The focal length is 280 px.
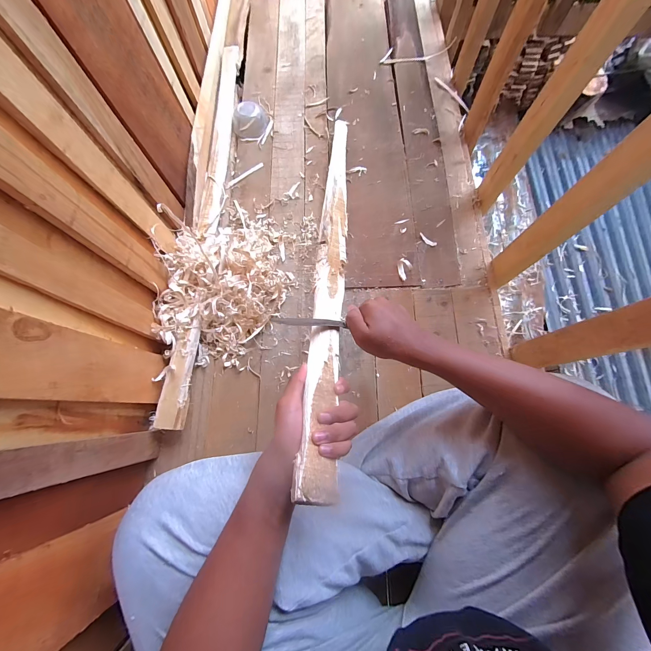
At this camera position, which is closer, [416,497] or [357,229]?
[416,497]

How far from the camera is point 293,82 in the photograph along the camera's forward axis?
80.5cm

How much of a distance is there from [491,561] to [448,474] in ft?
0.31

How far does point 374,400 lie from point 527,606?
1.045ft

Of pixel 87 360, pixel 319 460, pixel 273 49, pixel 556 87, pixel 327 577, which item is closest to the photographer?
pixel 319 460

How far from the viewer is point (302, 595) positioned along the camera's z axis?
1.027 ft

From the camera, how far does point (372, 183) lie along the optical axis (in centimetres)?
68.5

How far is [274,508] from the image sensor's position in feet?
0.97

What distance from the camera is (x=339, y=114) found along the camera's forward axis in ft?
2.46

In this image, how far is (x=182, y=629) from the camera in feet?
0.89

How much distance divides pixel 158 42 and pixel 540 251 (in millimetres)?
862

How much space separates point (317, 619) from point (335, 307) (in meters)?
0.39

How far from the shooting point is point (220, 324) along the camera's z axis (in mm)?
575

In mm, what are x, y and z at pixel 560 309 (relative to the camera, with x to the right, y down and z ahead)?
(933, -66, 1120)

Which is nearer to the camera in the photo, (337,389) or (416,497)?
(337,389)

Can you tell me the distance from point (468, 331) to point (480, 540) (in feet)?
1.20

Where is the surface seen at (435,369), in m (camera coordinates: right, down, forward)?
(0.140, 0.056, 0.361)

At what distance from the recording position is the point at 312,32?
0.87 meters

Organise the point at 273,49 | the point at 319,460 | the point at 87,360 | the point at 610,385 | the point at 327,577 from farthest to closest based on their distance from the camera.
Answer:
the point at 610,385 → the point at 273,49 → the point at 87,360 → the point at 327,577 → the point at 319,460

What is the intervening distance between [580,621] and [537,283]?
109.3 cm

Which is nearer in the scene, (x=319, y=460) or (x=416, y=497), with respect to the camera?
(x=319, y=460)

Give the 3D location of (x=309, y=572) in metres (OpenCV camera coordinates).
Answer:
(-0.018, 0.283, 0.323)

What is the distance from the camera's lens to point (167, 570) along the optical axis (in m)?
0.30
